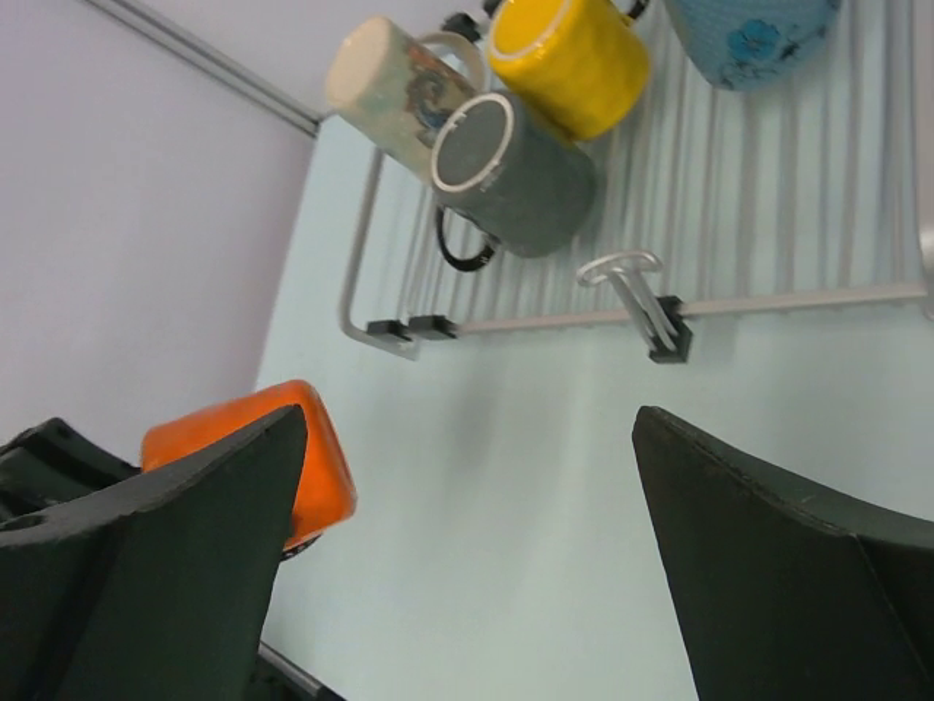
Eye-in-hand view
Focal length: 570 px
Along the camera's viewing axis, the dark grey cup at <504, 168> is thirty-five centimetres out.
Along the camera's viewing axis, the yellow cup at <572, 57> is thirty-seven centimetres out.
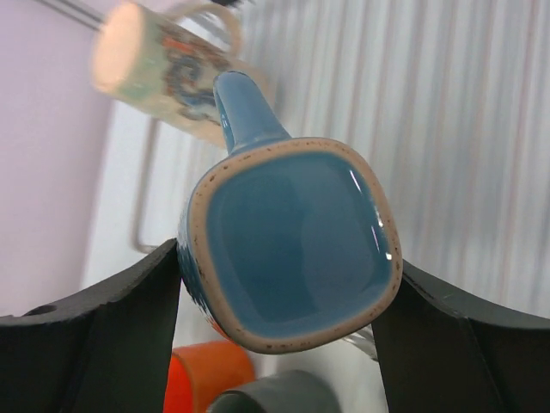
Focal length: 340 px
Along the camera's viewing axis, the dark grey cup at <295, 391> is twenty-eight centimetres out.
Along the camera's viewing axis, the blue cup at <289, 249> is eight centimetres out.
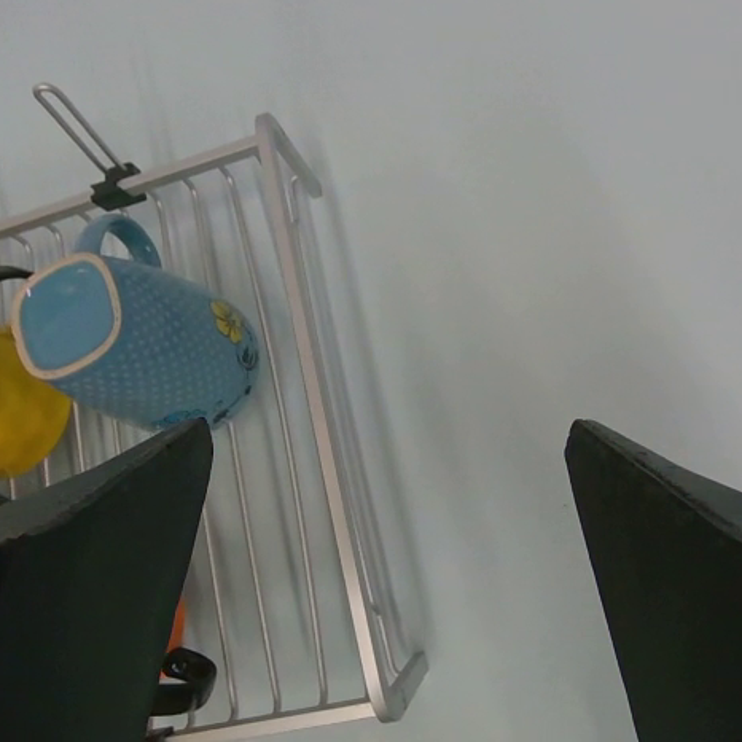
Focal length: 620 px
Along the camera's viewing axis, the light blue cup is twenty-six centimetres out.
